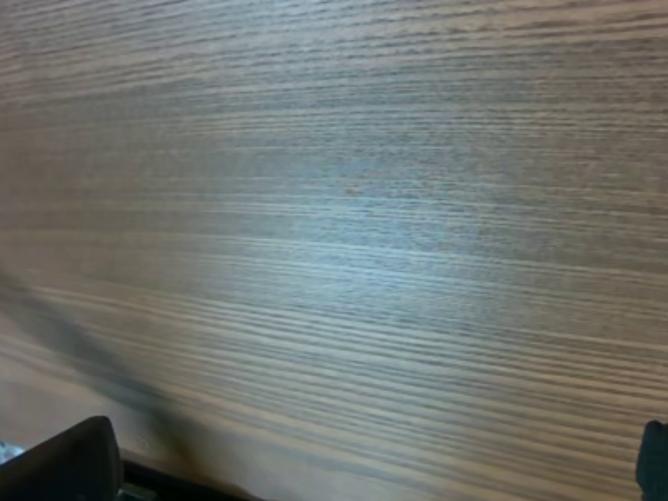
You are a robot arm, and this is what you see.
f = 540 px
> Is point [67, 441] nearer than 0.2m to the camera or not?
Yes.
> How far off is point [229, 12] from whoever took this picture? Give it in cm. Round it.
Its depth is about 21cm.
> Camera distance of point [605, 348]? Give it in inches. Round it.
It's roughly 8in from the lens.
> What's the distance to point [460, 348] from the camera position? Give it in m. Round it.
Point [460, 348] sits about 0.25m away.
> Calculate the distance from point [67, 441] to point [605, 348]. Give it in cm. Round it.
About 20cm.
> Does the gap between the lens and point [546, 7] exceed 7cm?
Yes.
